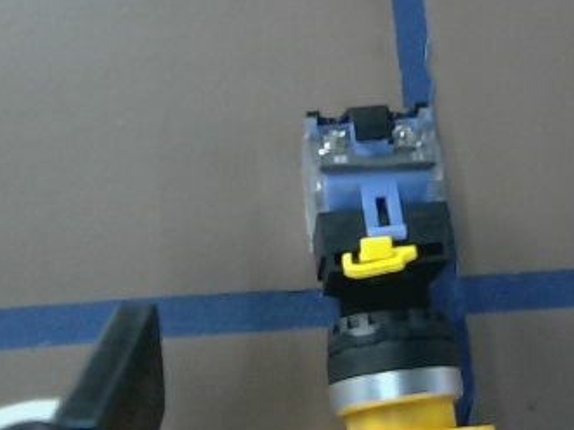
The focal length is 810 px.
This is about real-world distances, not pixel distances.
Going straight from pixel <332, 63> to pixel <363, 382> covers 93 millimetres.
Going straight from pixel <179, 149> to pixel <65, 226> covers 34 millimetres.
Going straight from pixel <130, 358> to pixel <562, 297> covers 120 millimetres.
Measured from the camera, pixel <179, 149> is 214 millimetres away.
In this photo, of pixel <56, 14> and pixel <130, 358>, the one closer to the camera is pixel <130, 358>.
